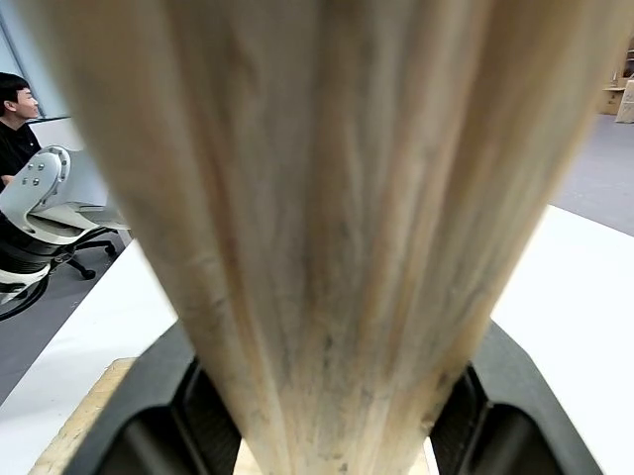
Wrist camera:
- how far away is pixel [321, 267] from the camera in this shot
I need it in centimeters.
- That's 6.2 cm.
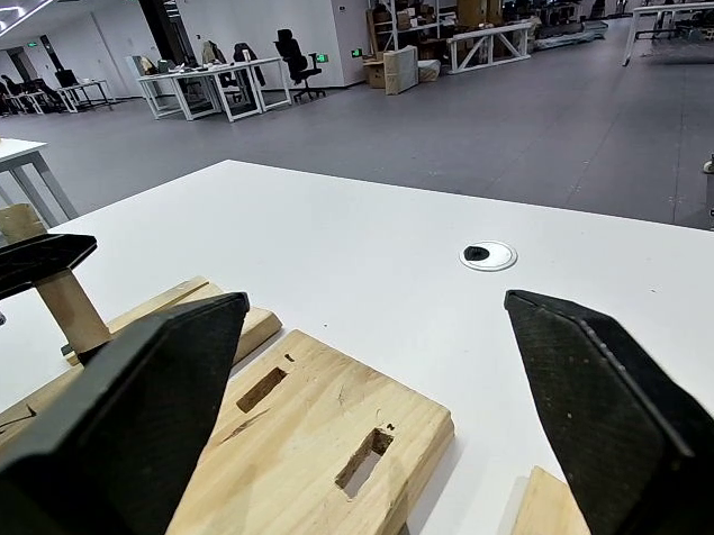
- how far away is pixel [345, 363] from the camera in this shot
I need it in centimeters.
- That's 23.2 cm.
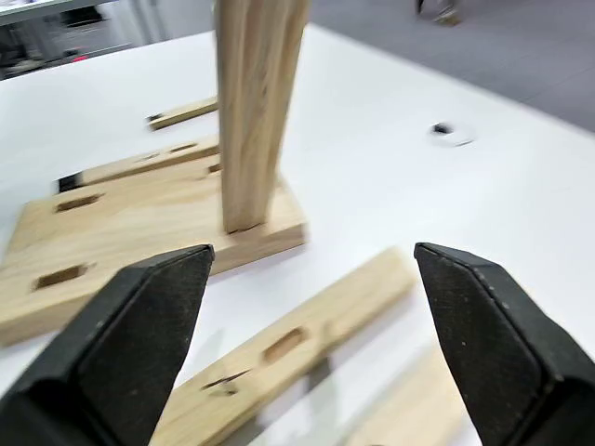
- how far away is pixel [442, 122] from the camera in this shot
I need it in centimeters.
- That's 39.3 cm.
